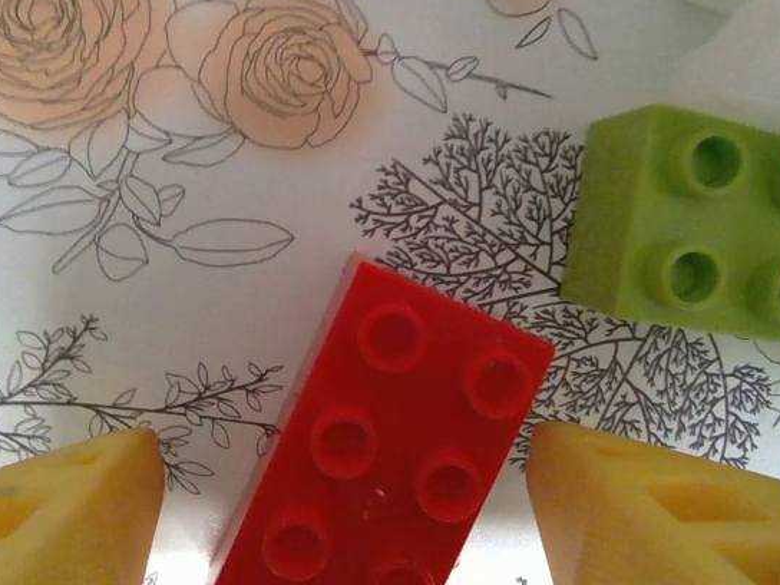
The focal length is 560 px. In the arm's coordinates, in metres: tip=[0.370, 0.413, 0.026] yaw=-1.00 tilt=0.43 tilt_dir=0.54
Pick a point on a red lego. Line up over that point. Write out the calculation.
Red lego: at (413, 397)
Going straight down, the gripper lands at: (346, 453)
Error right in the image ≈ 0.009 m
Error up in the image ≈ 0.013 m
Image right, in the arm's axes = (cos(yaw), sin(yaw)) = (cos(-1.00), sin(-1.00)) = (0.540, -0.841)
Image up, in the arm's axes = (-sin(yaw), cos(yaw)) = (0.841, 0.540)
Move = error right * image right + error up * image up = 0.009 * (0.540, -0.841) + 0.013 * (0.841, 0.540) = (0.016, -0.001) m
Goal = tip + move = (0.370, 0.413) + (0.016, -0.001) = (0.386, 0.412) m
Length of the move = sqrt(0.016^2 + (-0.001)^2) = 0.016 m
Already lined up (within 0.02 m)? 0.016 < 0.02, so yes
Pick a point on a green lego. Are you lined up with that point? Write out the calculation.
Green lego: at (684, 230)
Going straight down, the gripper lands at: (346, 453)
Error right in the image ≈ 0.048 m
Error up in the image ≈ 0.037 m
Image right, in the arm's axes = (cos(yaw), sin(yaw)) = (cos(-1.00), sin(-1.00)) = (0.540, -0.841)
Image up, in the arm's axes = (-sin(yaw), cos(yaw)) = (0.841, 0.540)
Move = error right * image right + error up * image up = 0.048 * (0.540, -0.841) + 0.037 * (0.841, 0.540) = (0.057, -0.020) m
Goal = tip + move = (0.370, 0.413) + (0.057, -0.020) = (0.427, 0.393) m
Length of the move = sqrt(0.057^2 + (-0.020)^2) = 0.060 m
Lined up (within 0.02 m)? 0.060 >= 0.02, so no
